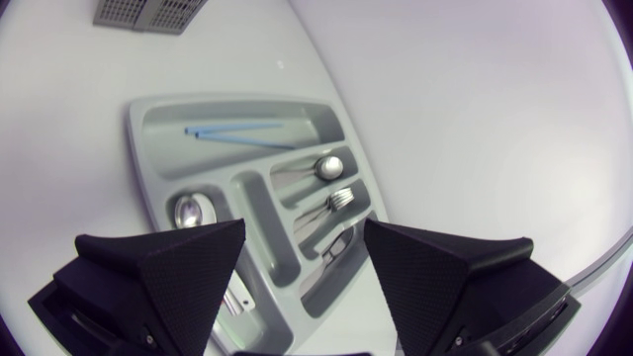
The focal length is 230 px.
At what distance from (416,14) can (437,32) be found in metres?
0.084

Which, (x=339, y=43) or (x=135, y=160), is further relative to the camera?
(x=339, y=43)

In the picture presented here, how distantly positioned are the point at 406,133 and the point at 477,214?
1.093 feet

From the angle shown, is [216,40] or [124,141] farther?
[216,40]

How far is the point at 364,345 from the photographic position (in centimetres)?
32.7

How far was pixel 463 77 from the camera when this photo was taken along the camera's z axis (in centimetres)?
47.7

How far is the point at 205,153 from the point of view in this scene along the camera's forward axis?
231 mm

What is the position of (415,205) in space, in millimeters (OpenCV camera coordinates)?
(330, 117, 622)

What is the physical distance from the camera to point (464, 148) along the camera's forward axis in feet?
1.696

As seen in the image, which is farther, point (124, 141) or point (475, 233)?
point (475, 233)

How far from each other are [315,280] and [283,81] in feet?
1.197

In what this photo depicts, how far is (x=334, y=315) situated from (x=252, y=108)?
337mm

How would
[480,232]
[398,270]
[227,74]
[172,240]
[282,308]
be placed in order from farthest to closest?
[480,232]
[227,74]
[282,308]
[398,270]
[172,240]

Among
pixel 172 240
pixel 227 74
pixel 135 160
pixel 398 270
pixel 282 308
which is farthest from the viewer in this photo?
pixel 227 74

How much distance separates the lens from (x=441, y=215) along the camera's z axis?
1.908ft

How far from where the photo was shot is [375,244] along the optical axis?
0.303 feet

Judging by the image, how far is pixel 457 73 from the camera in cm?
48.4

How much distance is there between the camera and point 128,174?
154mm

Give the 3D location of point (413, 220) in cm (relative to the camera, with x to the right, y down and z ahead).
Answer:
(33.1, 16.6, 63.1)

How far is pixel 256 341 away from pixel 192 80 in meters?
0.318

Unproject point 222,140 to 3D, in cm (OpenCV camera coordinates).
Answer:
(-10.3, -3.1, 25.7)

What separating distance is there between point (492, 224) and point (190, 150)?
0.762m

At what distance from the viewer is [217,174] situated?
0.625ft
